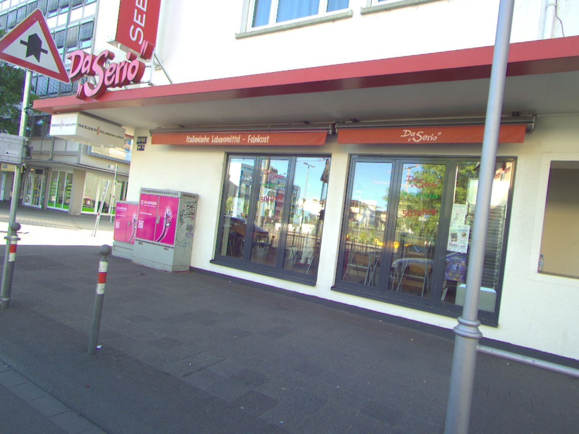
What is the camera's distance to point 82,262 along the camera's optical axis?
26.7 feet

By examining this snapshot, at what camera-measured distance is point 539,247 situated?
15.4 feet

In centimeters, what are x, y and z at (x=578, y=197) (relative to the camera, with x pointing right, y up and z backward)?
(519, 34, -608)

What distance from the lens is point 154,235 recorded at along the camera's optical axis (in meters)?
8.33

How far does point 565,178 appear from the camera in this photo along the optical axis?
619 centimetres

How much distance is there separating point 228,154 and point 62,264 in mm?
4044

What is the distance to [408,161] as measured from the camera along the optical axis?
19.2ft

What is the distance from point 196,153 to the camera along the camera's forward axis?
28.0 ft

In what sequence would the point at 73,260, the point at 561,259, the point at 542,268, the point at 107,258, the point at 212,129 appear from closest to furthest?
the point at 542,268
the point at 561,259
the point at 212,129
the point at 73,260
the point at 107,258

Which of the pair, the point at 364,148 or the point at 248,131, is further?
the point at 248,131

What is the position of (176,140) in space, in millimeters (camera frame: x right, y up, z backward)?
(-2572, 1674, -8391)

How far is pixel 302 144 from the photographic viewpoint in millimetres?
6485

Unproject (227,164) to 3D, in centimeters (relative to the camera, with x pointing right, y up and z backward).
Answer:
(-135, 111, -802)

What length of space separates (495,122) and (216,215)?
672cm

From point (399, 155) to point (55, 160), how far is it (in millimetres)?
28869

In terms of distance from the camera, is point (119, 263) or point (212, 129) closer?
point (212, 129)

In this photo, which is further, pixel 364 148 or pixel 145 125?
pixel 145 125

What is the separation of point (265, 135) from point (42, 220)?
17.7 m

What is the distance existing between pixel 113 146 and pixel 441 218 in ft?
27.1

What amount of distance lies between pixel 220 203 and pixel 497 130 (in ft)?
22.0

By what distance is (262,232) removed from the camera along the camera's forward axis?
10635 mm

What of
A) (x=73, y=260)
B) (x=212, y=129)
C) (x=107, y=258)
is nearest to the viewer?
(x=212, y=129)

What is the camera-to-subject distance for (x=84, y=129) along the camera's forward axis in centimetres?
899
